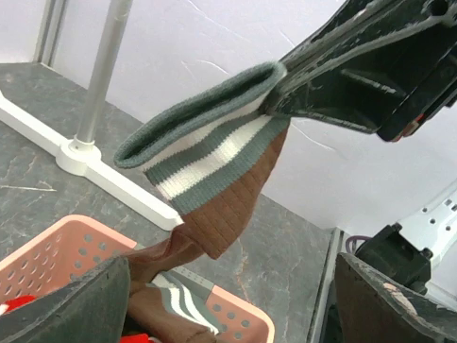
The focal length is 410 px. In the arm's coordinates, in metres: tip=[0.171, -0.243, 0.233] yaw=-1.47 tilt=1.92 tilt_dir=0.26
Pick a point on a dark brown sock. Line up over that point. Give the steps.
Dark brown sock: at (224, 164)
Spot straight below the gripper: below the picture
Gap right in the picture ~ -0.011 m
Gap up in the picture ~ 0.038 m
Picture right, in the arm's axes = (cos(yaw), sin(yaw)) = (cos(-1.47), sin(-1.47)) = (0.101, -0.995)
Picture up, in the arm's axes = (-sin(yaw), cos(yaw)) = (0.995, 0.101)
Move = gap right * picture right + gap up * picture up = -0.011 * (0.101, -0.995) + 0.038 * (0.995, 0.101) = (0.037, 0.015) m
Goal = tip + move = (0.171, -0.243) + (0.037, 0.015) = (0.208, -0.228) m
Length of the move = sqrt(0.037**2 + 0.015**2) = 0.040 m
Already lined up (within 0.02 m)? 0.040 >= 0.02, so no
